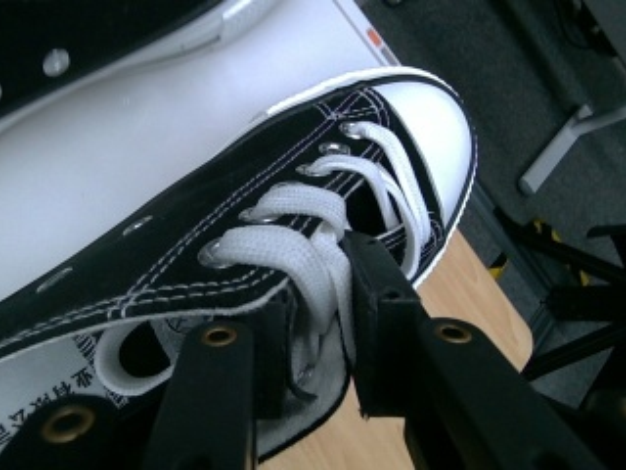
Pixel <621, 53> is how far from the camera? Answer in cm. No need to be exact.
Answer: 135 cm
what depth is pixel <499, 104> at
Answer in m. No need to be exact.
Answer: 1.51 m
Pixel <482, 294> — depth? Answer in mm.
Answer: 460 mm
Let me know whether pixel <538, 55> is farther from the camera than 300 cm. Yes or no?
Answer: No
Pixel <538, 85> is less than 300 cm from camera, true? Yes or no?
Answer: Yes
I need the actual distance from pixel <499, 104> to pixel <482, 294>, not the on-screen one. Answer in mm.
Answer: 1256 mm
